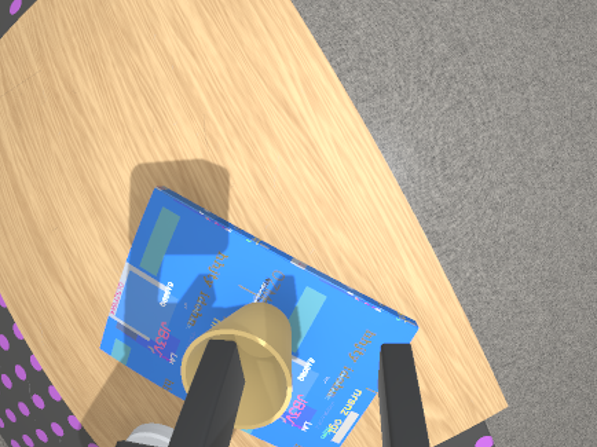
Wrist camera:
With the gripper as reference, the book sits to the left.
Aiming the tool tip at the spot at [114, 388] without moving forward requires 23.0 cm to the left and 20.4 cm down.
The lateral offset of the cup from the gripper fingertips is 6.5 cm to the left.
Relative to the gripper, the spot at [92, 216] is on the left.
